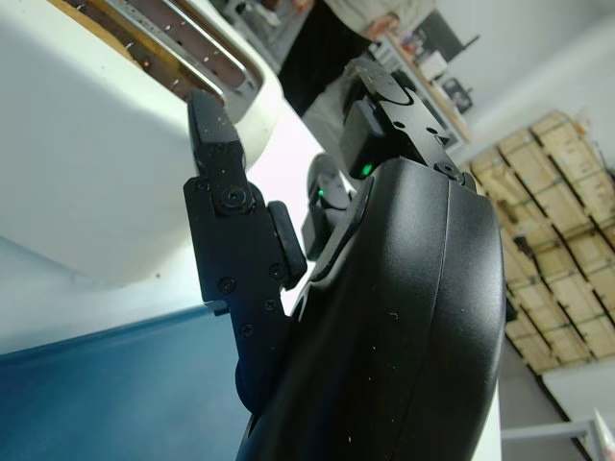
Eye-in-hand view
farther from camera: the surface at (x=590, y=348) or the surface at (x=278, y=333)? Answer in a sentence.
For the surface at (x=590, y=348) versus the surface at (x=278, y=333), the deeper object is the surface at (x=590, y=348).
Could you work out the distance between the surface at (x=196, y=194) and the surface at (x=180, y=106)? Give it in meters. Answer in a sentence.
The distance separating the surface at (x=196, y=194) and the surface at (x=180, y=106) is roughly 0.057 m.
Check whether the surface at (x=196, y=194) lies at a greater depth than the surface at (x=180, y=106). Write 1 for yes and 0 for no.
0
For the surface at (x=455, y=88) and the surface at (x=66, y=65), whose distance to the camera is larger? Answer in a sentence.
Comparing how far the surface at (x=455, y=88) and the surface at (x=66, y=65) are from the camera, the farther is the surface at (x=455, y=88).
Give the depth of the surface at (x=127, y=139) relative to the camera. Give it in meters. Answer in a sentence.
The camera sees the surface at (x=127, y=139) at a depth of 0.115 m.
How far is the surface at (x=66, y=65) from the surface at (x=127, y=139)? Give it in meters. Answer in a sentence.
Between the surface at (x=66, y=65) and the surface at (x=127, y=139), the distance is 0.029 m.
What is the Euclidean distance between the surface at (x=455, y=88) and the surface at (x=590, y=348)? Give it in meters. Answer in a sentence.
The actual distance between the surface at (x=455, y=88) and the surface at (x=590, y=348) is close to 2.444 m.
